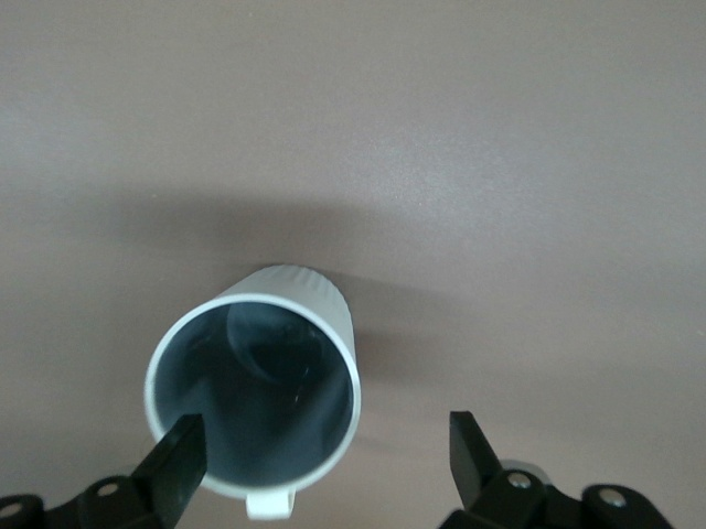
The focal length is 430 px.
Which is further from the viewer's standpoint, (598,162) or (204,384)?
(598,162)

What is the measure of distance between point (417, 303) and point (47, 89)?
23.1 cm

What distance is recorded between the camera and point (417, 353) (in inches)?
9.82

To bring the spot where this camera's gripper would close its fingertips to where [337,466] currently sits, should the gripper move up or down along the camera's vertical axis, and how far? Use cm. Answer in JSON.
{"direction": "down", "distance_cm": 6.4}

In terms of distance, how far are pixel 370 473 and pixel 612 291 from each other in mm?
180

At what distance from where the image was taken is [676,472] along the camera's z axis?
0.864ft

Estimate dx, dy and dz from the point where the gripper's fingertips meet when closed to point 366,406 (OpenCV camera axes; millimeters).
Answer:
(17, 24, 91)

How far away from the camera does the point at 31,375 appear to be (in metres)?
0.25

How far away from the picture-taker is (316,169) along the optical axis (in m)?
0.23

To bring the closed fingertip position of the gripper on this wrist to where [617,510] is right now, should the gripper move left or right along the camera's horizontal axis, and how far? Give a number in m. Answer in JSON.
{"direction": "right", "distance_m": 0.067}

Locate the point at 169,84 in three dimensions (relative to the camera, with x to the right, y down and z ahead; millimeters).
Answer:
(-99, -97, 225)

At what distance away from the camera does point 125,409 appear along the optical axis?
0.833 ft

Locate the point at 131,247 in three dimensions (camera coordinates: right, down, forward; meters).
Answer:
(-0.126, -0.011, 0.238)

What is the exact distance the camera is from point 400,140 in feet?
0.76

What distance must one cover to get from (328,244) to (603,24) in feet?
0.61

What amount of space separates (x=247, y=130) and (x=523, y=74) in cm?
15.0

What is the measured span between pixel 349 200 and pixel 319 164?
0.082ft

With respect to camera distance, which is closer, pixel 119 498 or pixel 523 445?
pixel 119 498

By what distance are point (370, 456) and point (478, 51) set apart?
0.786 feet

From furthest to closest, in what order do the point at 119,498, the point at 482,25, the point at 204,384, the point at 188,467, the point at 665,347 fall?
the point at 665,347 → the point at 482,25 → the point at 204,384 → the point at 188,467 → the point at 119,498

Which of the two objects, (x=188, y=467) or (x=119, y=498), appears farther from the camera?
(x=188, y=467)

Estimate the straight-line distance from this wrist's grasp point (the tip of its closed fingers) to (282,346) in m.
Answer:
0.09

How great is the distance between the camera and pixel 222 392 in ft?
0.68

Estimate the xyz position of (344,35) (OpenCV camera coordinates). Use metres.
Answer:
(-0.006, -0.120, 0.222)

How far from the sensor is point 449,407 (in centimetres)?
25.5

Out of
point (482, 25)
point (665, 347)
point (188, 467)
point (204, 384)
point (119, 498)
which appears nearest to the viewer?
point (119, 498)

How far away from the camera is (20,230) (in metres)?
0.24
